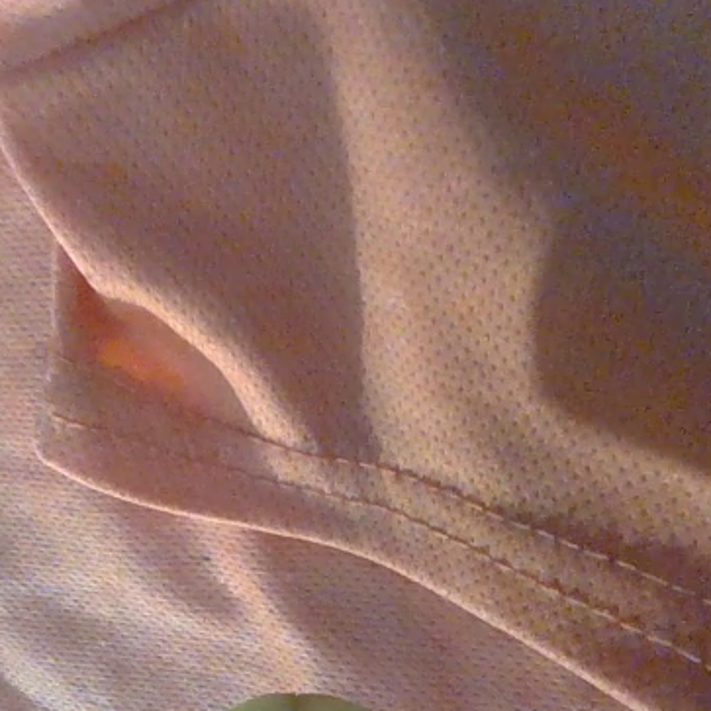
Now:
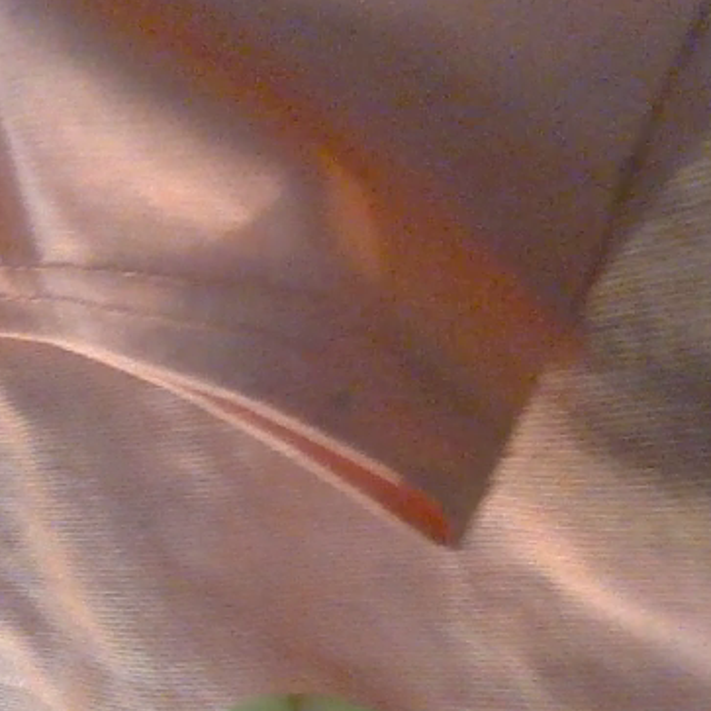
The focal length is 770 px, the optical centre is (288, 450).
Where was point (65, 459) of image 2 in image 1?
[346, 685]
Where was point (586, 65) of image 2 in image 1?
out of view
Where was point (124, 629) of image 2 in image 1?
out of view
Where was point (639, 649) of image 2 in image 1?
out of view
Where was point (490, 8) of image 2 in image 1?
out of view
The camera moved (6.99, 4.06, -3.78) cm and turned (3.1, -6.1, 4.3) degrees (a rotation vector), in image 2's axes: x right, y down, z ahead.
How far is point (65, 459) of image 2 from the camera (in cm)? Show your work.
In image 1: (346, 685)
Lens distortion: small
With the camera's turn undone = (346, 685) rotated by (-3.1, 6.1, -4.3) degrees = (451, 727)
Disparity in x = 451 - 65 = 386 px
Pixels from centre = 451 - 288 = 163 px
Depth = (focal length * move right - pixels from centre * move ahead) / disparity = (770 * 6.99 - 163 * (-3.78)) / 386 = (5382.3 - (-616.14)) / 386 = 5998.44 / 386 = 15.5 cm
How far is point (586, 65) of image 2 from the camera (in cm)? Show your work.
In image 1: out of view, so can't triangulate
Depth ~ 10.4 cm
